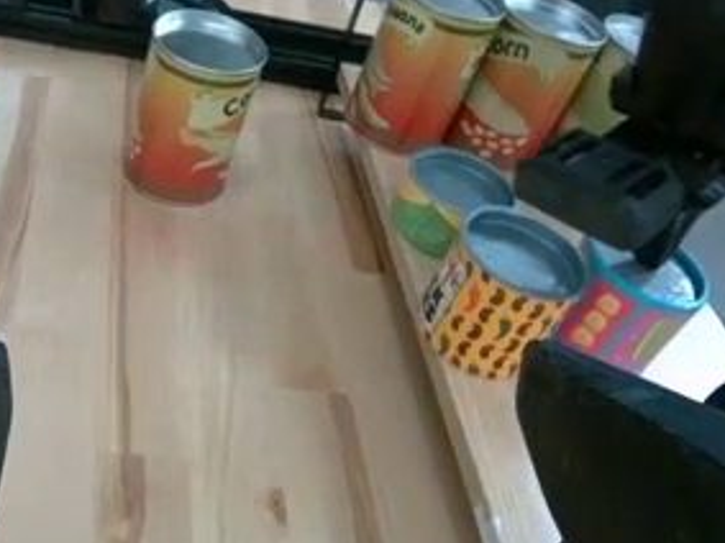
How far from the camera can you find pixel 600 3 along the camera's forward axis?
3.454 meters

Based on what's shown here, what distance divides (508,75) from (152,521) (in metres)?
0.338

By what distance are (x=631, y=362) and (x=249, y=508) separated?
0.681ft

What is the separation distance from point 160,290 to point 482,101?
238mm

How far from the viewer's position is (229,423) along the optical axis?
40.4 cm

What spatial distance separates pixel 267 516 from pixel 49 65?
0.368 metres

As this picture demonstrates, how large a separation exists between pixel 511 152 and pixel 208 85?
21.1 centimetres

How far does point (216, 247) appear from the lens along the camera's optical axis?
49.1 cm

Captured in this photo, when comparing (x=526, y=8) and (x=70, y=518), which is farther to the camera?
(x=526, y=8)

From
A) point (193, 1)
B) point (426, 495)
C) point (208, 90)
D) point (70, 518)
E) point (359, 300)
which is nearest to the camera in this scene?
point (70, 518)

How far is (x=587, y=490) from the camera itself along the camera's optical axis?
0.322ft

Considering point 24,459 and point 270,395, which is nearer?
point 24,459

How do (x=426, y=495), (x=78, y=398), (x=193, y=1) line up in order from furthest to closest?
(x=193, y=1) > (x=426, y=495) > (x=78, y=398)

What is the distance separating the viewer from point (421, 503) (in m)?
0.415

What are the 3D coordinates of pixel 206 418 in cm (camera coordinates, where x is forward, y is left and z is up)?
(40.2, 7.7, -7.2)

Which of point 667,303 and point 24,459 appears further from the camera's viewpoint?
point 667,303

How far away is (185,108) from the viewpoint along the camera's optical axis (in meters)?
0.459

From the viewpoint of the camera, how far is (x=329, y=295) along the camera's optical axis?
1.630 feet

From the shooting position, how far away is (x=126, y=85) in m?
0.581

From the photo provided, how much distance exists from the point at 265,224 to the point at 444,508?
0.204 m

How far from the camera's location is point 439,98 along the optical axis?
527mm

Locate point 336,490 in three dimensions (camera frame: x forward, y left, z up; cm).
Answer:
(40.1, 1.4, -10.3)

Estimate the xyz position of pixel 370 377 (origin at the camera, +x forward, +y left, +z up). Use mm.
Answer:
(461, -2, -57)
